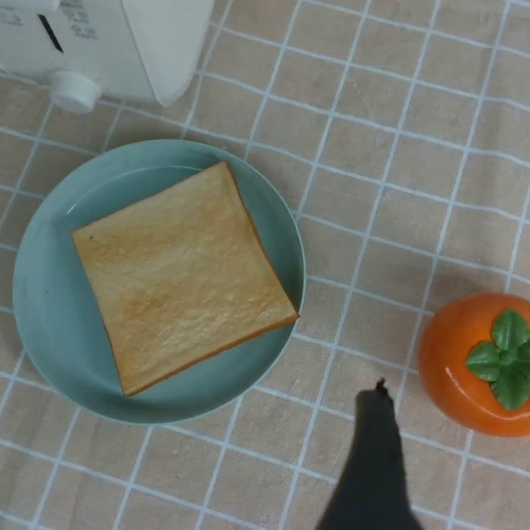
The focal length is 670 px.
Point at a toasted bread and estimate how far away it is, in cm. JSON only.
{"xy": [189, 293], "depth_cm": 40.2}
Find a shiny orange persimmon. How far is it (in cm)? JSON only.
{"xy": [458, 330], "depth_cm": 37.1}
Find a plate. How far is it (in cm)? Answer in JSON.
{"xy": [140, 168], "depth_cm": 44.8}
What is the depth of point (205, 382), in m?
0.42
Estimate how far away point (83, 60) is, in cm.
39.5
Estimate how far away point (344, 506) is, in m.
0.08
